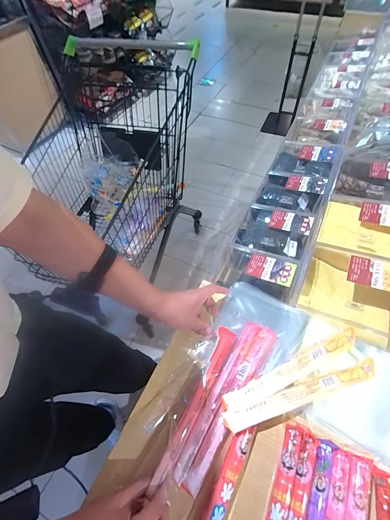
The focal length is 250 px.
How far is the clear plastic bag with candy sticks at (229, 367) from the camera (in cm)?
45.6
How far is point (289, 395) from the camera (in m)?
0.412
